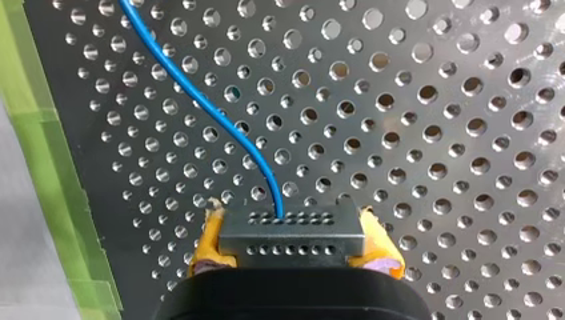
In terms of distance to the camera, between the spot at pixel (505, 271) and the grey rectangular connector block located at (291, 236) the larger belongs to the spot at pixel (505, 271).
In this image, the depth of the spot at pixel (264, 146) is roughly 23 cm.
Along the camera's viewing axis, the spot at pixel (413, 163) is 21 cm out.
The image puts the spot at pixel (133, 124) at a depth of 25 cm.
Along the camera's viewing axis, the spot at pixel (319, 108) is 21 cm out.
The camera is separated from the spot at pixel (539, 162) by 19 cm.
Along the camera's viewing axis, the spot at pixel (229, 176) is 24 cm out.
